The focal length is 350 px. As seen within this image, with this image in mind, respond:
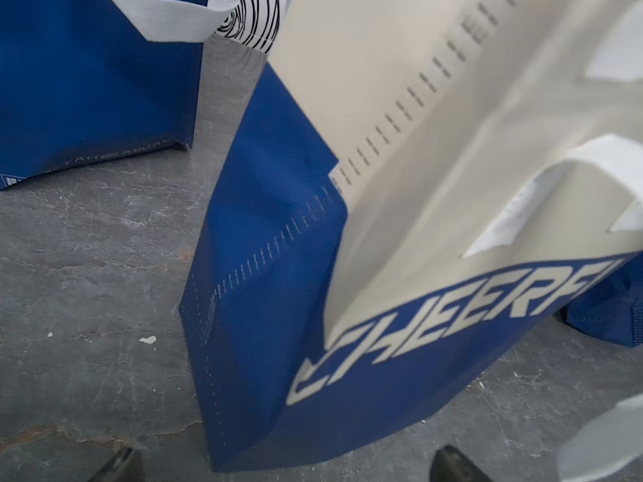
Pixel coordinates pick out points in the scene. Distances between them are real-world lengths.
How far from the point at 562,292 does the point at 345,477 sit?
0.186 meters

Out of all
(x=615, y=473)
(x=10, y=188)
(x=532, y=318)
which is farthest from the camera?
(x=615, y=473)

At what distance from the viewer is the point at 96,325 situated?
0.775 feet

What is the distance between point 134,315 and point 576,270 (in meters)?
0.265

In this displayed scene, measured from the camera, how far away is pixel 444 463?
86 mm

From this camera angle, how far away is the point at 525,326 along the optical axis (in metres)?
0.151

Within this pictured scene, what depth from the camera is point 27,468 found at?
17.5 cm

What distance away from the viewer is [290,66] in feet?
0.322

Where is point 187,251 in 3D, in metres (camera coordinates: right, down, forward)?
(-0.123, 0.009, 0.304)

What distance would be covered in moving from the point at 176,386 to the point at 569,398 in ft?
1.243

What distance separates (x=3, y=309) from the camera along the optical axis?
0.218 meters

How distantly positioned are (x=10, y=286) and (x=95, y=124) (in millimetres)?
134

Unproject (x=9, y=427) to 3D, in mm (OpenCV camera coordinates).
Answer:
(-187, 104, 183)

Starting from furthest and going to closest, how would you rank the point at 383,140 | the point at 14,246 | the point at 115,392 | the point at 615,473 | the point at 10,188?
1. the point at 615,473
2. the point at 10,188
3. the point at 14,246
4. the point at 115,392
5. the point at 383,140

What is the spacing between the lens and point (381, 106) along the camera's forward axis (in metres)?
0.080

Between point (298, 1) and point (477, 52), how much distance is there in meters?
0.052

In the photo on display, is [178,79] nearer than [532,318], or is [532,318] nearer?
[532,318]

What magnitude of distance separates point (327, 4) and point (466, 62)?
0.039 m

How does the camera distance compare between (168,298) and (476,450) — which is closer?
(168,298)

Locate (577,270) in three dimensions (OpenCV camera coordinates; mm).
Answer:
(87, 10, 131)

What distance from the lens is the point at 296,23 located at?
0.310 feet

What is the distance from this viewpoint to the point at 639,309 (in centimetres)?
41.2

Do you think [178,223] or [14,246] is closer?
[14,246]
